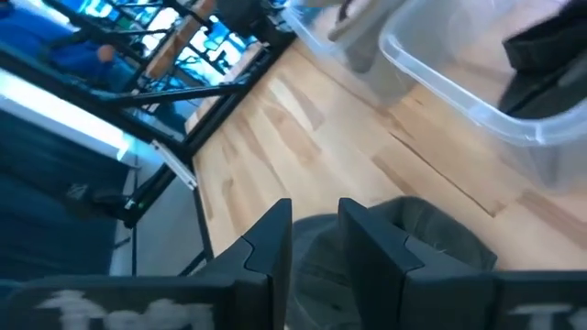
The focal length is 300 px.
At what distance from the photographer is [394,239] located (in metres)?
0.072

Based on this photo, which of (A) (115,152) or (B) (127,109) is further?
(A) (115,152)

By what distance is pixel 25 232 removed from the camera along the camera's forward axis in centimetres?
253.0

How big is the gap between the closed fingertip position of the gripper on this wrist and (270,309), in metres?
0.051

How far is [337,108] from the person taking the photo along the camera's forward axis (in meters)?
0.496

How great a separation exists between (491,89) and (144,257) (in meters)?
2.800

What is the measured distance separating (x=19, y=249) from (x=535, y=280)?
3.380m

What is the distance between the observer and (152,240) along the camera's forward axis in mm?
2576

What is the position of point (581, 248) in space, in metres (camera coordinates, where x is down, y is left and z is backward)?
(0.067, -0.233, -0.238)

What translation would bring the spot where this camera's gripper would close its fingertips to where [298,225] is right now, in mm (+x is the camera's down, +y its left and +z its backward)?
(64, 1, -305)

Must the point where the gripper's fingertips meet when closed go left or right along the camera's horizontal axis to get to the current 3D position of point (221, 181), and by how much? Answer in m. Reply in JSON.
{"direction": "left", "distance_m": 0.160}

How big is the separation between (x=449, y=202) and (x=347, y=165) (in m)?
0.150

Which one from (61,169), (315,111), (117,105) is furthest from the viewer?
(61,169)

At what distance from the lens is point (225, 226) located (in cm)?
55.6

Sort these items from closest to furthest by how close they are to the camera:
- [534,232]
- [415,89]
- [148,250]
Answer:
1. [534,232]
2. [415,89]
3. [148,250]

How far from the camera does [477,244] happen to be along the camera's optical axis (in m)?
0.260

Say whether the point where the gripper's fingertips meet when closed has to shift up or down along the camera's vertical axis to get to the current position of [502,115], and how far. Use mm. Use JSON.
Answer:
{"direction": "up", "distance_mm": 48}

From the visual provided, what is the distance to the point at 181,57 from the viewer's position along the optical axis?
1.575 metres

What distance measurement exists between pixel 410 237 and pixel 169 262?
2.492m

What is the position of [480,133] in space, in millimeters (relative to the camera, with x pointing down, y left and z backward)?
(-35, -209, -329)

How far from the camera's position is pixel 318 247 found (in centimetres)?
36.2

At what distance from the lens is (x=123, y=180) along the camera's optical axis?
138.33 inches

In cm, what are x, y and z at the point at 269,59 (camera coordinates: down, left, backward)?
(-25.0, 5.4, -70.2)

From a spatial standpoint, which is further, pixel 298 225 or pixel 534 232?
pixel 298 225

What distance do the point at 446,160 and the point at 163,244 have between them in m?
2.512

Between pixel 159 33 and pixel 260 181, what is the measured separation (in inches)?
62.82

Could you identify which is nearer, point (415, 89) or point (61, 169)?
point (415, 89)
